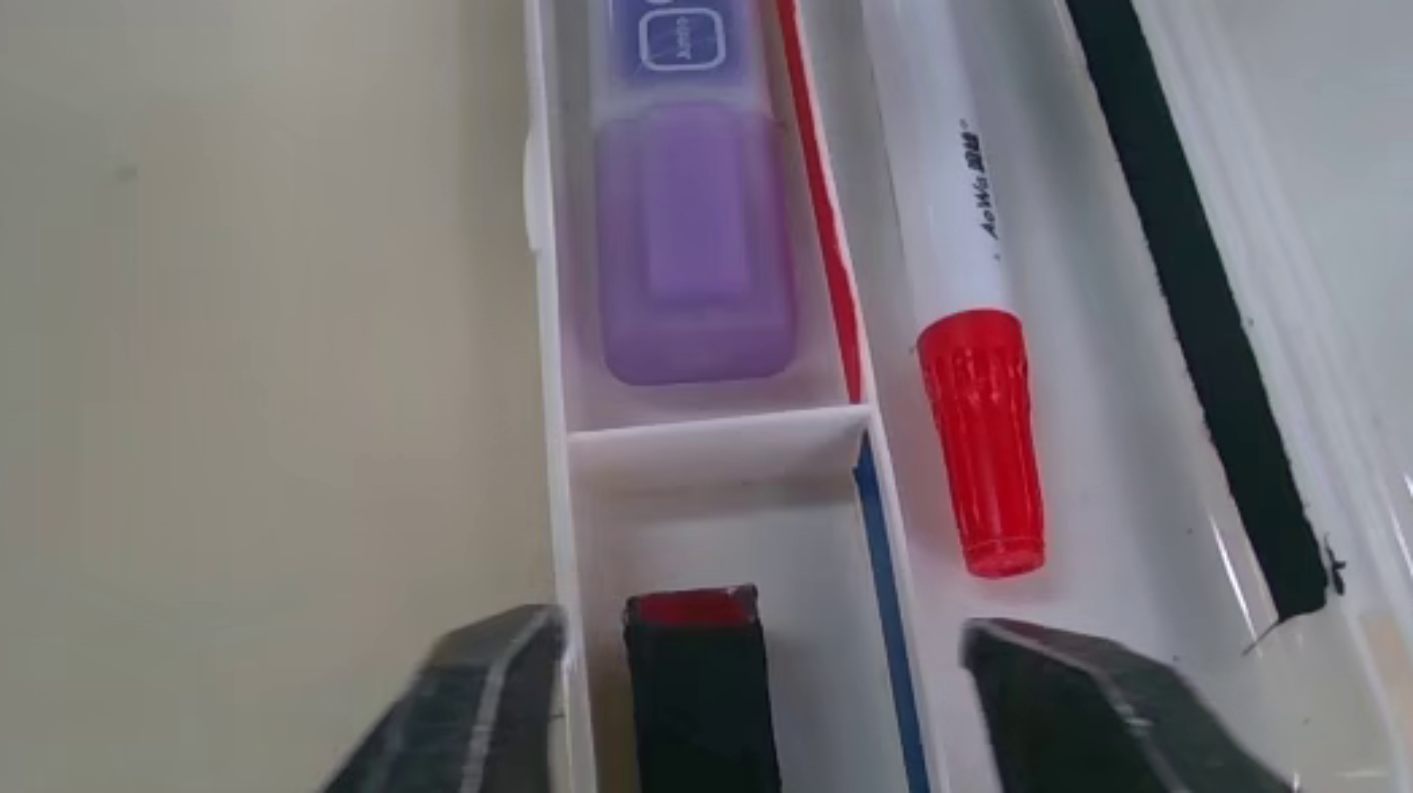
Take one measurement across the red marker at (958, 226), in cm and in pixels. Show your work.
Real span ≈ 1.2 cm
Edge pixels: (901, 236), (995, 221)
Span in the image = √((995 − 901)² + (236 − 221)²) = 95 px
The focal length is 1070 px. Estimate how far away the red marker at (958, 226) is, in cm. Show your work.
Depth = focal length × real span / span in the image = 1070 × 1.2 / 95 = 13.5 cm
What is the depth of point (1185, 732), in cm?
7.0
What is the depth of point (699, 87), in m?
0.142
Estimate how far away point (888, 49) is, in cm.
15.2
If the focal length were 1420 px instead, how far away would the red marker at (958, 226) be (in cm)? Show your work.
Depth = focal length × real span / span in the image = 1420 × 1.2 / 95 = 17.9 cm
